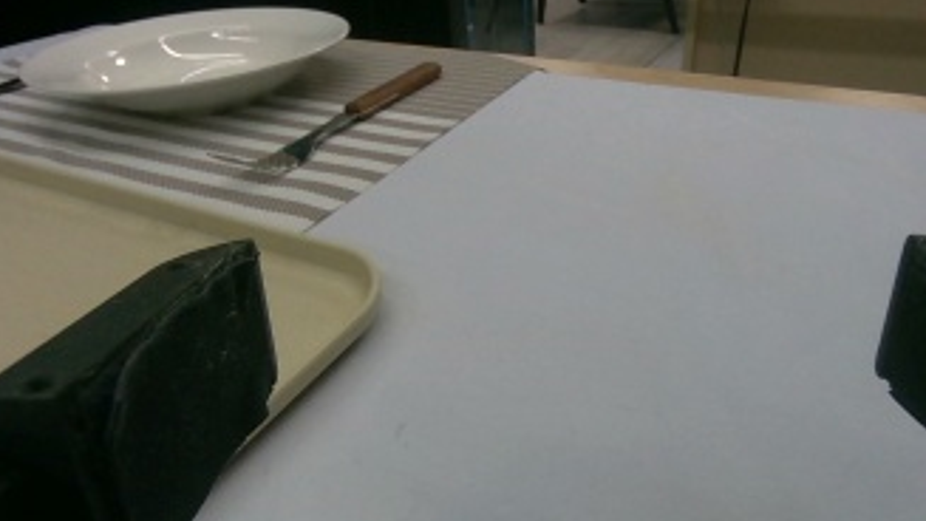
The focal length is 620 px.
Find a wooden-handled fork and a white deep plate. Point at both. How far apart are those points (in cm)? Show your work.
Wooden-handled fork: at (329, 123), depth: about 38.7 cm
White deep plate: at (188, 55), depth: about 49.4 cm
Gap across the image: about 17.1 cm
Depth gap = 49.4 - 38.7 = 10.7 cm
Total distance = sqrt(gap across the image^2 + depth gap^2) = sqrt(17.1^2 + 10.7^2) = 20.2 cm
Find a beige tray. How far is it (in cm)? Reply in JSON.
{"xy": [60, 250], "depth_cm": 27.2}
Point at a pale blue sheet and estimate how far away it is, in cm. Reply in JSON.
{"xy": [669, 259], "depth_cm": 25.8}
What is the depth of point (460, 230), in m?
0.282
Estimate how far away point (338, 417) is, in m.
0.193
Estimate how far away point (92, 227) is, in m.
0.287
